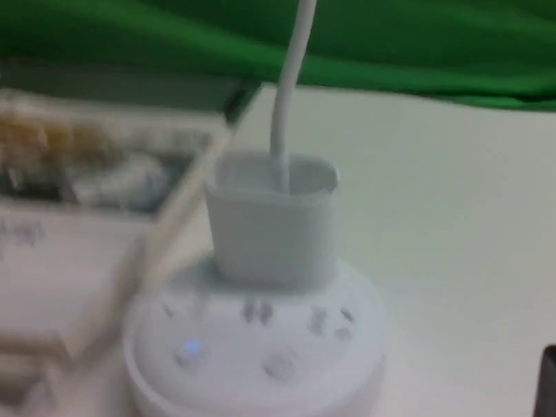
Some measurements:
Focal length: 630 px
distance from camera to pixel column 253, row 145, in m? 0.566 m
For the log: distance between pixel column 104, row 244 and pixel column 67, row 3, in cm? 39.0 cm
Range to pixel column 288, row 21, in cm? 65.7 cm
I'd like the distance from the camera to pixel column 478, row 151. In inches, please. 21.4 in
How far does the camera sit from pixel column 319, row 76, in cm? 66.2 cm
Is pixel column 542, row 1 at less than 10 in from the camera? no
